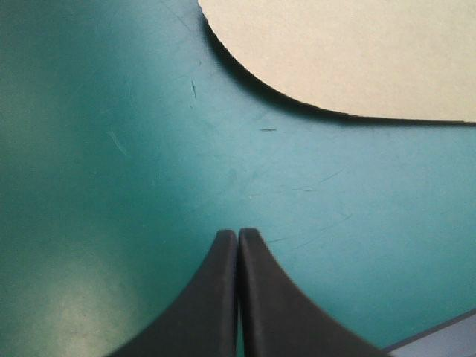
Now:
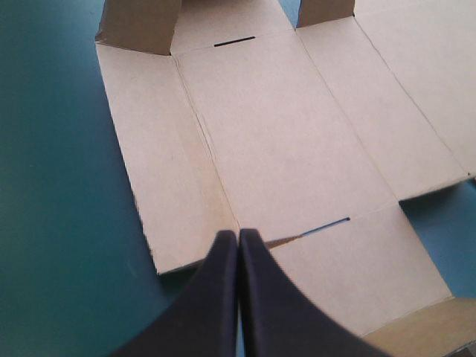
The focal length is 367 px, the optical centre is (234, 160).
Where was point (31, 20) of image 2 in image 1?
out of view
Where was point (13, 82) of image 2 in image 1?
out of view
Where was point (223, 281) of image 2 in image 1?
on the gripper
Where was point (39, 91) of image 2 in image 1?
out of view
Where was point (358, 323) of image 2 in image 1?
out of view
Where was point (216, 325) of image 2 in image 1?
on the gripper
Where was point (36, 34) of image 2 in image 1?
out of view
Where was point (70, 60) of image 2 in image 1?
out of view
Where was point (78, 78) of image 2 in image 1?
out of view
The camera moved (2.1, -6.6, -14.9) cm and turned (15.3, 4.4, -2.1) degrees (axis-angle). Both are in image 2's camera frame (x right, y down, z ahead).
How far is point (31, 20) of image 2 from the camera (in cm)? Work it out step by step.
Match in image 1: out of view, so can't triangulate
Depth: about 47.9 cm
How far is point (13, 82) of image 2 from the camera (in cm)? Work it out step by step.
Match in image 1: out of view, so can't triangulate
Depth: about 42.9 cm
